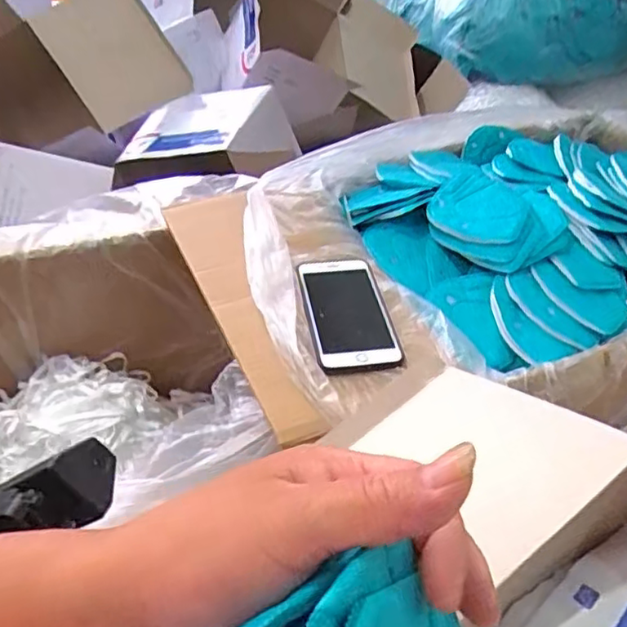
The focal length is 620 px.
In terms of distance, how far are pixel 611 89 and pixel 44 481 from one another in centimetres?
159.8

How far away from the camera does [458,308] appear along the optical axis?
678 millimetres

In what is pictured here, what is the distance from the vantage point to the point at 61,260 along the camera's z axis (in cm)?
72.6

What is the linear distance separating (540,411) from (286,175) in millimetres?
485

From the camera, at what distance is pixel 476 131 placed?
36.50 inches

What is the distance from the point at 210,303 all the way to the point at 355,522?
469mm

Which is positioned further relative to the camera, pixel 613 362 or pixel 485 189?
pixel 485 189

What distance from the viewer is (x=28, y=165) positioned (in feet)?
3.218

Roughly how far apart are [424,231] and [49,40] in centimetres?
77.4

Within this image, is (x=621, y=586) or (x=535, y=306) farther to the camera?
(x=535, y=306)

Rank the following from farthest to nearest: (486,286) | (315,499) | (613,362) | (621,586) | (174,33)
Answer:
(174,33) → (486,286) → (613,362) → (621,586) → (315,499)

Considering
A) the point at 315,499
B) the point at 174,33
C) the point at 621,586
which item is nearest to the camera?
the point at 315,499

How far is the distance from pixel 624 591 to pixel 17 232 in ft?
2.338

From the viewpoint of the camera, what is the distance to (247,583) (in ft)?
0.597

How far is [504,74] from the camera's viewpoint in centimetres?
152.1

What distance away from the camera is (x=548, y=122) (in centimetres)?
100.1

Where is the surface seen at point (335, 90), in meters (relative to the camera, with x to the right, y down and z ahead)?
(0.043, -0.445, 1.228)

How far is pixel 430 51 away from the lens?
158.6 cm

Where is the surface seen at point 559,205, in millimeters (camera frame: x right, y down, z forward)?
(300, -132, 752)

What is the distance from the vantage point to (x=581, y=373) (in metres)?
0.583

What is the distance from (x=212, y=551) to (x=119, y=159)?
1.025 metres

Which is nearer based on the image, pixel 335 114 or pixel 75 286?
pixel 75 286

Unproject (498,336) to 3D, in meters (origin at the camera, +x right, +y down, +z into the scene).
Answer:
(0.197, 0.025, 0.656)
